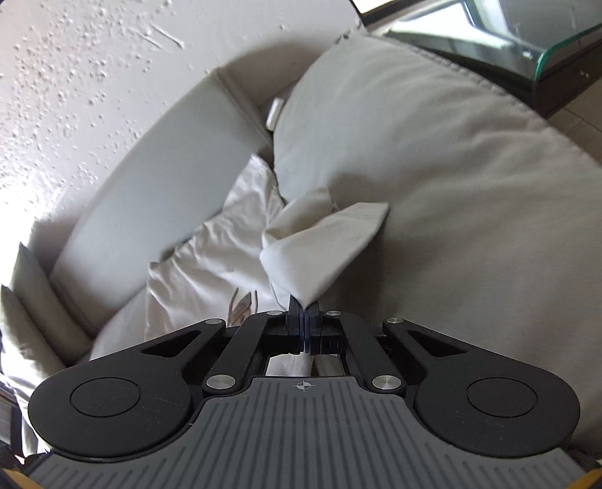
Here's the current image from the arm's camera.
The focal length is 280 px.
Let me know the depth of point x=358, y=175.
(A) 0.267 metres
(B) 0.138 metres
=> (A)
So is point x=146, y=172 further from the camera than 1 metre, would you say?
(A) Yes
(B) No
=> (B)
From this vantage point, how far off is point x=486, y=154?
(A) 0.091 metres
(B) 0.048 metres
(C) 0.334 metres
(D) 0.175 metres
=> (D)
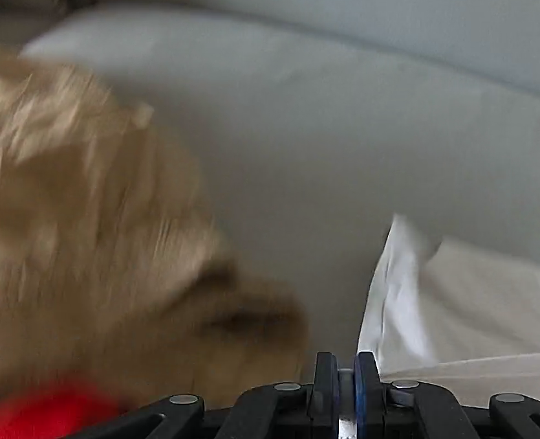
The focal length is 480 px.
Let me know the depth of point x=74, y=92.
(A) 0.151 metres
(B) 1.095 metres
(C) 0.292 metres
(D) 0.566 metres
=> (C)
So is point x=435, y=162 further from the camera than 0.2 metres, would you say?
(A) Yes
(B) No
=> (A)
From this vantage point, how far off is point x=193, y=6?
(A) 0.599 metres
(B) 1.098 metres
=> (A)
